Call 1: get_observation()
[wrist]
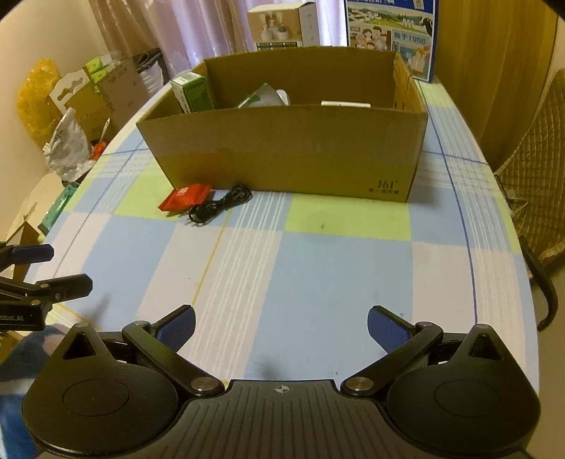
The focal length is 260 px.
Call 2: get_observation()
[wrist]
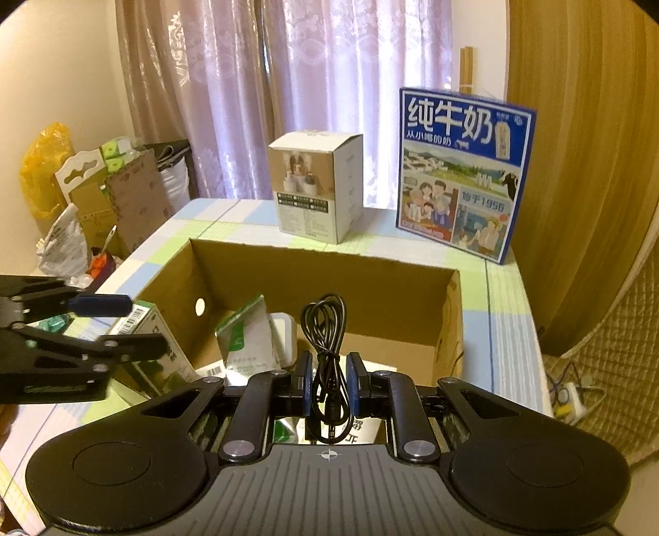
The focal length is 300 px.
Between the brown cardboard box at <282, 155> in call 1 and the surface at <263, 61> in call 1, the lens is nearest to the brown cardboard box at <282, 155> in call 1.
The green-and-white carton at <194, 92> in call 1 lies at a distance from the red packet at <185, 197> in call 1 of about 5.4 inches.
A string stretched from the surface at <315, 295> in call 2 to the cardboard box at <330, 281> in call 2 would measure 1.3 inches.
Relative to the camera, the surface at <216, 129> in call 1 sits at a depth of 10.3 inches.
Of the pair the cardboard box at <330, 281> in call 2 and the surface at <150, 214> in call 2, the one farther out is the surface at <150, 214> in call 2.
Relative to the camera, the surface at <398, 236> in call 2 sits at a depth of 22.7 inches.
